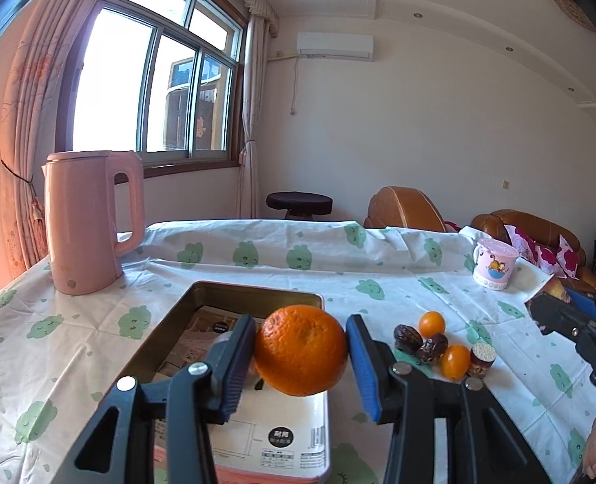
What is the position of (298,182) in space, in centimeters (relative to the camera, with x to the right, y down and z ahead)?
(-0.1, -62.3, 258.0)

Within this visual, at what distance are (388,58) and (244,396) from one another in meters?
2.943

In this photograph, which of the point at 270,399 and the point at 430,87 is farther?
the point at 430,87

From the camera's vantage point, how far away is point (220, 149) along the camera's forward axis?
2.156m

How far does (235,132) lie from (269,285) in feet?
7.253

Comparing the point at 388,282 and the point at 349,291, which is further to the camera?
the point at 388,282

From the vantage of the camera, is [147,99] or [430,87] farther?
[430,87]

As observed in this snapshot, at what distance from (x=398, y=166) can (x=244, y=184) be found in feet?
5.116

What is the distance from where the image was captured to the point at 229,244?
0.425 m

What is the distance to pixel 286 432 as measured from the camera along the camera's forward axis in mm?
147

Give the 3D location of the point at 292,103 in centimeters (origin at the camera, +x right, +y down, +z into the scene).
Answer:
(-5.8, -146.4, 234.9)

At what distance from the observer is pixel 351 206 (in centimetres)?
256.0

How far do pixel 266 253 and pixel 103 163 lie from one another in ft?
1.028

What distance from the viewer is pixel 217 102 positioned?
1.971 meters

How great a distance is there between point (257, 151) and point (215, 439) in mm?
2672

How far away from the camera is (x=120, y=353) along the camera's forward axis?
0.192m

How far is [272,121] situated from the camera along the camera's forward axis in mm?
2430

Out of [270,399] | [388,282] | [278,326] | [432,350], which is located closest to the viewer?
[278,326]

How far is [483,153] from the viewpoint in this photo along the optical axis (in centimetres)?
205.9

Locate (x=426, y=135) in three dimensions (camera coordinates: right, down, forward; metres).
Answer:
(1.317, -1.129, 2.176)

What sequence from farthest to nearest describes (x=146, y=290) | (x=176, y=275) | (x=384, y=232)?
1. (x=384, y=232)
2. (x=176, y=275)
3. (x=146, y=290)

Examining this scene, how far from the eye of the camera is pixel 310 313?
0.366 ft

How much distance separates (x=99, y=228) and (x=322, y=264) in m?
0.379
